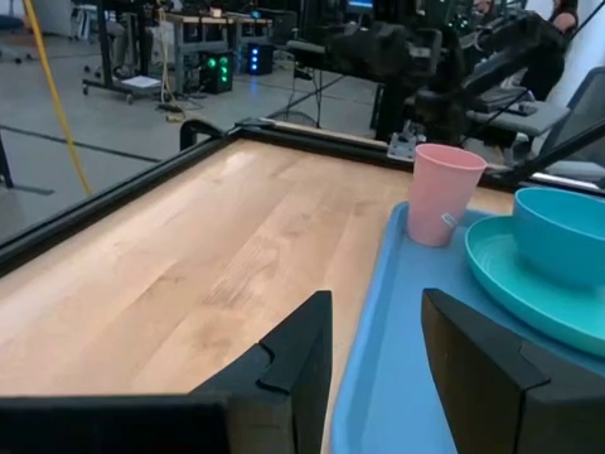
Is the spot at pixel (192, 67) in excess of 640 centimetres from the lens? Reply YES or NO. NO
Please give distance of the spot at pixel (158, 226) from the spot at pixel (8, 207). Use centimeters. 213.4 centimetres
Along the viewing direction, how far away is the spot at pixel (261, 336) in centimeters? 33.3 centimetres
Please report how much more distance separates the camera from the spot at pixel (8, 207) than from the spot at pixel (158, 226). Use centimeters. 168.4 centimetres
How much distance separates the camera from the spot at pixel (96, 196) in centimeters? 48.6 centimetres
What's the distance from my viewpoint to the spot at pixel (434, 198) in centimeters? 45.7 centimetres
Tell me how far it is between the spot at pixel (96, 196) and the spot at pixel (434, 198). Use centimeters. 38.7 centimetres
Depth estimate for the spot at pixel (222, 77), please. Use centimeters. 476.4 centimetres
